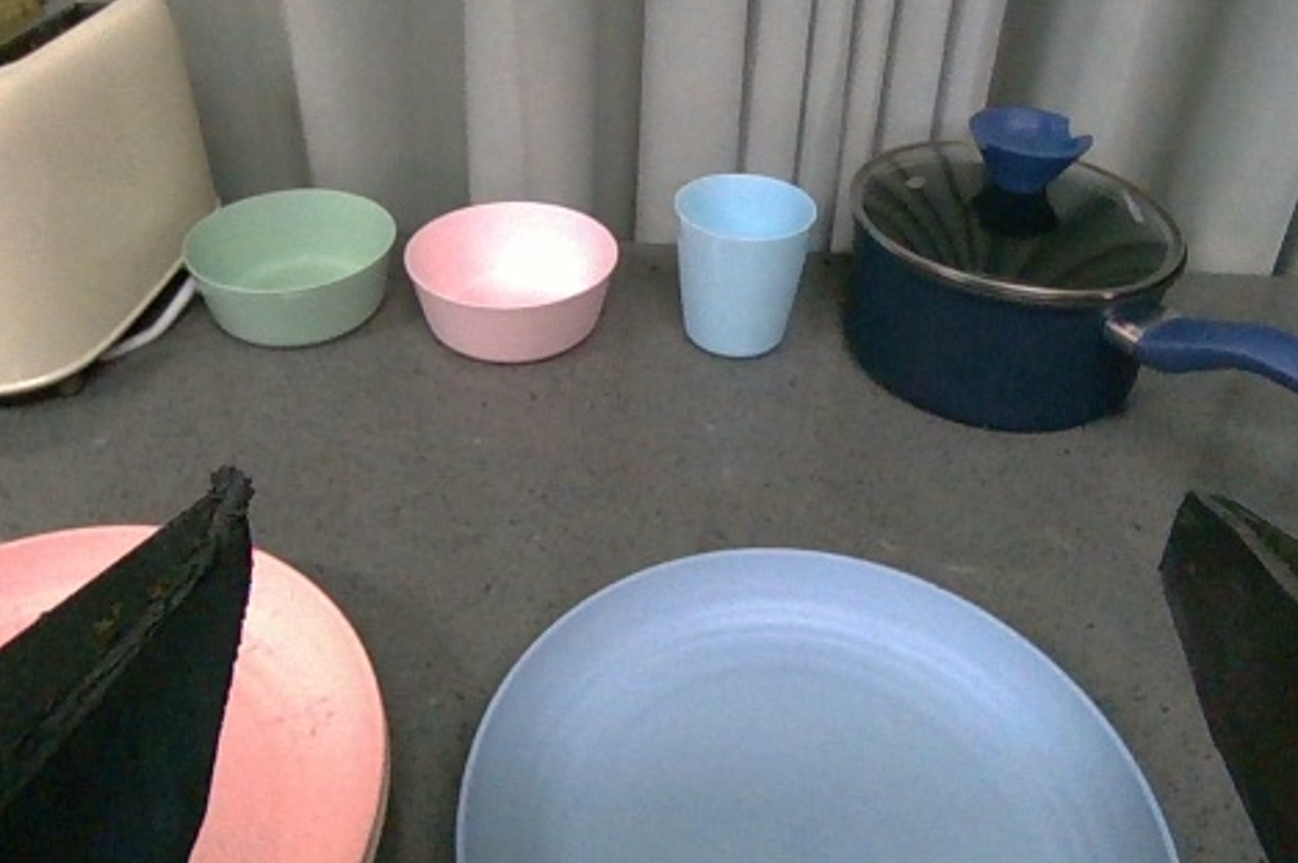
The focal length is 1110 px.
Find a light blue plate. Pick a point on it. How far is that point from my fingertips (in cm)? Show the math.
Where the fingertips would meet: pixel (696, 523), depth ≈ 10.0 cm
Light blue plate: pixel (817, 764), depth ≈ 38.5 cm
Ahead = object depth − fingertip depth = 38.5 − 10.0 = 28.5 cm
Right of the fingertips ≈ 6.5 cm
Down from the fingertips ≈ 14.9 cm
Distance = √(ahead² + right² + down²) = √(28.5² + 6.5² + 14.9²) = 32.8 cm
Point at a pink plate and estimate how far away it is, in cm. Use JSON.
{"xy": [311, 720], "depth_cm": 37.9}
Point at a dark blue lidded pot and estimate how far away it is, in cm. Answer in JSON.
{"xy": [1011, 277], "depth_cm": 51.3}
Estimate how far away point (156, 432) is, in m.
0.538
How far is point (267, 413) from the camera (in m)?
0.552
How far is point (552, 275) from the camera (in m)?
0.649
